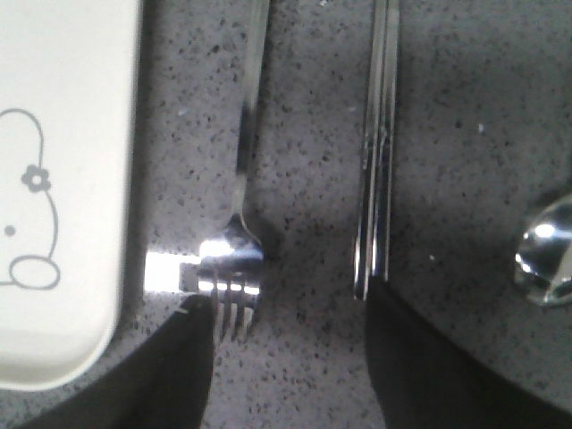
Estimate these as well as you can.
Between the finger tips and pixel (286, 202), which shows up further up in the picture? Pixel (286, 202).
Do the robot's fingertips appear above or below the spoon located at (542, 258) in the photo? Below.
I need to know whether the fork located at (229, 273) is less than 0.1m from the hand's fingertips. Yes.
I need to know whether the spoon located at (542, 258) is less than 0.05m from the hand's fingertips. No.
